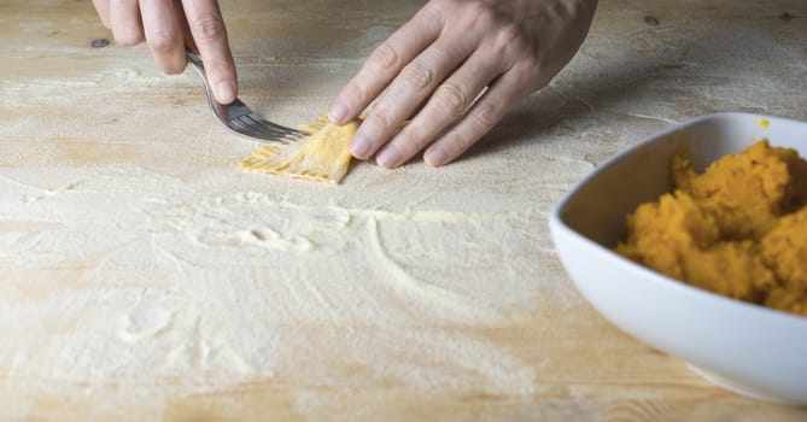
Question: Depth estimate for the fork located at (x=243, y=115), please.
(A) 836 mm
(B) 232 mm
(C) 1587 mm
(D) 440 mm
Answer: A

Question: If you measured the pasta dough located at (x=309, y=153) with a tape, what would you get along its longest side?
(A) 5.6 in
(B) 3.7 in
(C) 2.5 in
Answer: C

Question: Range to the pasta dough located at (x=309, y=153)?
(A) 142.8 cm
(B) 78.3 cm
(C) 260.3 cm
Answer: B

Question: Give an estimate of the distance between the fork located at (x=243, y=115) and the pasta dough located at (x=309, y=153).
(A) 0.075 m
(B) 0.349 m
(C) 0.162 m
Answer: A

